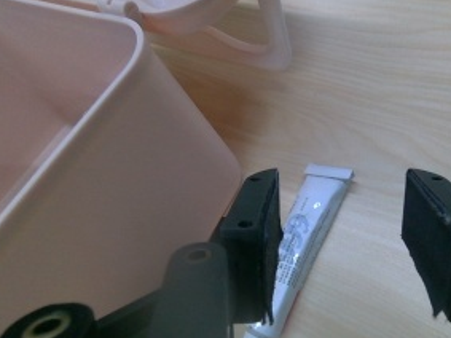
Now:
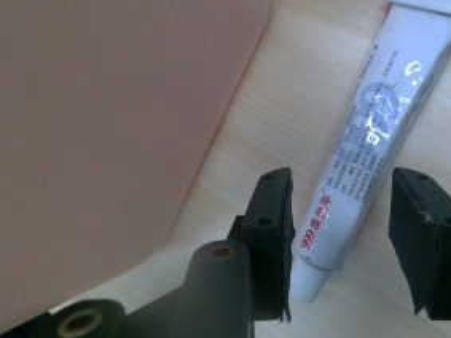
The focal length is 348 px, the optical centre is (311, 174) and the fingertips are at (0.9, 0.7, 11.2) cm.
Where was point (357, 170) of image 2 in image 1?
[284, 265]
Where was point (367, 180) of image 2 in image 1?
[290, 271]
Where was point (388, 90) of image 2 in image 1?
[302, 217]
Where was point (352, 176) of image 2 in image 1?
[282, 269]
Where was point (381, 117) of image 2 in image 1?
[298, 232]
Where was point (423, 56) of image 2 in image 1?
[322, 199]
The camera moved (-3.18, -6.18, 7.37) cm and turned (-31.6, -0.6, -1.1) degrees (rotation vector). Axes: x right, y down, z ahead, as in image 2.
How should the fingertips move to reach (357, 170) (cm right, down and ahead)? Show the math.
Match in image 1: (284, 265)
Lens distortion: small
Without the rotation = (284, 265) rotated by (31.6, 0.6, 1.1) degrees = (288, 67)
Parallax in y = 67 - 170 = -103 px
Pixels from centre = 67 - 174 = -107 px
Depth = (focal length × move down - pixels from centre × move ahead) / parallax = (348 × (-6.18) - (-107) × 7.37) / (-103) = (-2150.64 - (-788.59)) / (-103) = -1362.05 / (-103) = 13.2 cm
Right of the camera = (x - centre x) × depth / focal length = (357 - 311) × 13.2 / 348 = 1.7 cm
Down from the camera = (y - centre y) × depth / focal length = (170 - 174) × 13.2 / 348 = -0.2 cm
Offset = (right, down, depth) - fingertips = (1.7, -0.2, 13.2) - (0.9, 0.7, 11.2) = (0.8, -0.9, 2.0) cm
If I closed now, would that point be between the fingertips? no
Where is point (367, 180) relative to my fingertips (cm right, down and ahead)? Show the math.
Match in image 1: (290, 271)
Lens distortion: small
Without the rotation = (290, 271) rotated by (31.6, 0.6, 1.1) degrees = (294, 74)
Parallax in y = 74 - 180 = -106 px
Pixels from centre = 74 - 174 = -100 px
Depth = (focal length × move down - pixels from centre × move ahead) / parallax = (348 × (-6.18) - (-100) × 7.37) / (-106) = (-2150.64 - (-737)) / (-106) = -1413.64 / (-106) = 13.3 cm
Right of the camera = (x - centre x) × depth / focal length = (367 - 311) × 13.3 / 348 = 2.1 cm
Down from the camera = (y - centre y) × depth / focal length = (180 - 174) × 13.3 / 348 = 0.2 cm
Offset = (right, down, depth) - fingertips = (2.1, 0.2, 13.3) - (0.9, 0.7, 11.2) = (1.2, -0.5, 2.1) cm
If I closed now, would that point be between the fingertips? no
